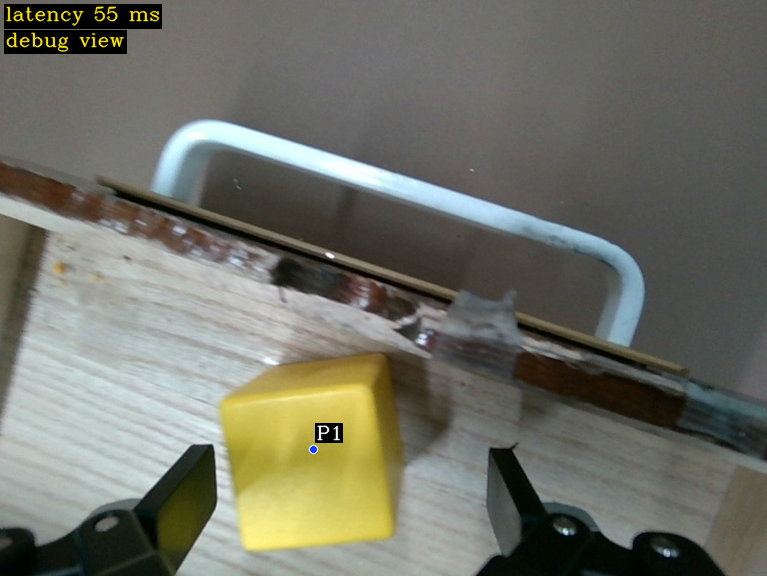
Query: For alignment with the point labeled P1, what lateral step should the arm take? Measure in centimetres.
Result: Left by 1.1 centimetres
